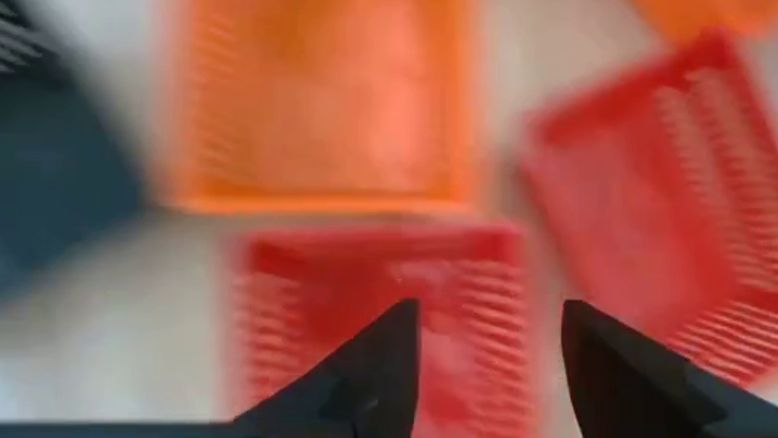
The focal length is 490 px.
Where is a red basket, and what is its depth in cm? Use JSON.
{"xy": [658, 173], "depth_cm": 27.1}
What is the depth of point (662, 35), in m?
0.274
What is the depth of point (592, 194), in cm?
26.4
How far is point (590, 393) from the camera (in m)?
0.088
